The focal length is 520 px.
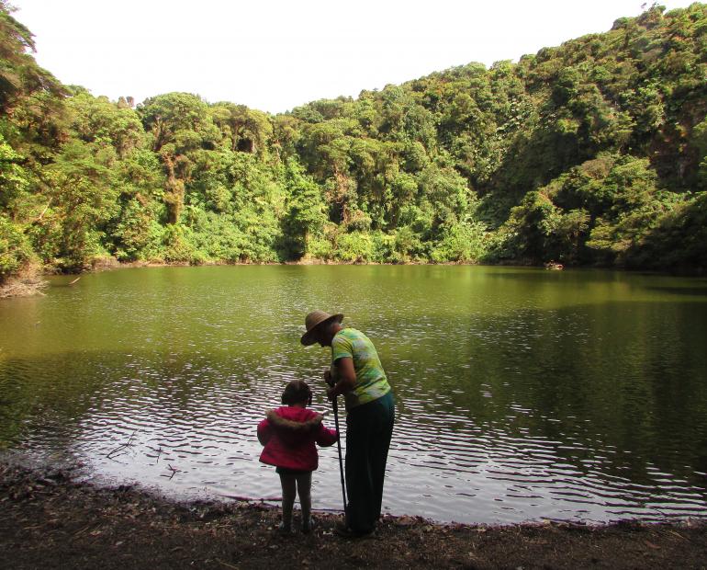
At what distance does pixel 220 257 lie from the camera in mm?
56969

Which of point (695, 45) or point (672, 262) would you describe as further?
point (695, 45)

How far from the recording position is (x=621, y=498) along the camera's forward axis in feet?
17.8

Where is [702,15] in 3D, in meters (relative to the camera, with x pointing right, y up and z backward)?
(38.31, 29.55, -57.00)

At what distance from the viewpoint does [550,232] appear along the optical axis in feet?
163

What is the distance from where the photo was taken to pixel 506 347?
1392 centimetres

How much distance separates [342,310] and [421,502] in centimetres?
1553

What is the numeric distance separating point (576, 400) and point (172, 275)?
113 ft

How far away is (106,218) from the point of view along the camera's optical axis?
39969mm

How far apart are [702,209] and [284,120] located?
52155 millimetres

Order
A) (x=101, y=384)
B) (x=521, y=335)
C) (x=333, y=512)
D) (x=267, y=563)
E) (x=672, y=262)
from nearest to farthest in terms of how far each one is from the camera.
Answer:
(x=267, y=563) < (x=333, y=512) < (x=101, y=384) < (x=521, y=335) < (x=672, y=262)

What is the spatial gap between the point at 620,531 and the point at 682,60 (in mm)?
61224

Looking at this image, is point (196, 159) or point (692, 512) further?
point (196, 159)

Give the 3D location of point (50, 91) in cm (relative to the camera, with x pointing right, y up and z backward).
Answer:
(-1864, 1191, -3203)

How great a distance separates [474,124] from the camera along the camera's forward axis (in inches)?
3100

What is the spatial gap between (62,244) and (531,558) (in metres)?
36.4

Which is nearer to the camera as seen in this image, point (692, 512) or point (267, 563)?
point (267, 563)

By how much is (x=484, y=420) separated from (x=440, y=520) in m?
3.51

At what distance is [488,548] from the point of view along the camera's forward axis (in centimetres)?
398

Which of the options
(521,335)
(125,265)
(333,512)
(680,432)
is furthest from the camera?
(125,265)

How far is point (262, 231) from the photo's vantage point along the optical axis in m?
59.8

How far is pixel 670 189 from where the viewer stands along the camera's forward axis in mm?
46500

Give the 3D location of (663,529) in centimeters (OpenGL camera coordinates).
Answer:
(264, -208, -443)
